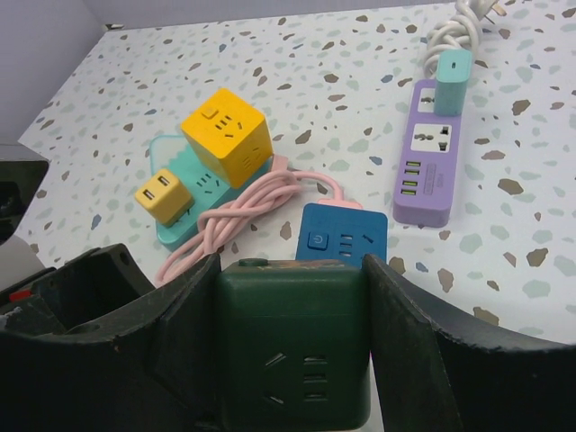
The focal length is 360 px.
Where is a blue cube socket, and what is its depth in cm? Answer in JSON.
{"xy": [342, 236], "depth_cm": 24.0}
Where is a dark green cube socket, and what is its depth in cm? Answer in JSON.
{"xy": [292, 342], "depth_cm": 12.1}
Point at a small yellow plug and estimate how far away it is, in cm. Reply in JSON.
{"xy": [164, 196], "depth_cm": 31.5}
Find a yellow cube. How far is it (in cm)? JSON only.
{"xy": [225, 135], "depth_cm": 31.4}
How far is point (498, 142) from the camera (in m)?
0.35
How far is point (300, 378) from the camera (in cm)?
12.2
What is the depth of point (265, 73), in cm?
49.4
